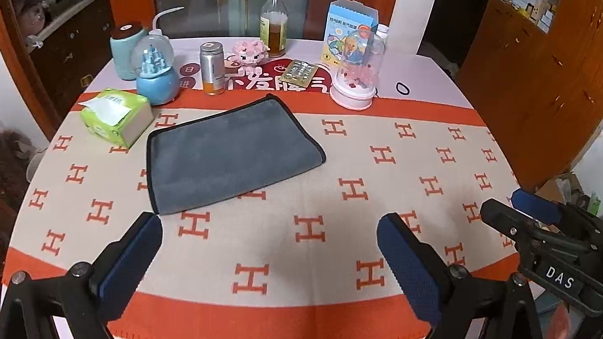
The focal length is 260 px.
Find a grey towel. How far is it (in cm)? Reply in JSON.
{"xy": [227, 152], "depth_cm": 44.4}
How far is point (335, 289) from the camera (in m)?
0.305
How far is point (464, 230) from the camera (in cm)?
35.6
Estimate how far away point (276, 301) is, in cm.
29.4
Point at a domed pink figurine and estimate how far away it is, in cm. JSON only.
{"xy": [356, 68], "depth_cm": 50.0}
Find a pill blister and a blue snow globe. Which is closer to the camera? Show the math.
Pill blister: at (300, 72), depth ≈ 63.8 cm
Blue snow globe: at (156, 72), depth ≈ 49.6 cm
Depths: 49.6 < 63.8
Closer to the camera: blue snow globe
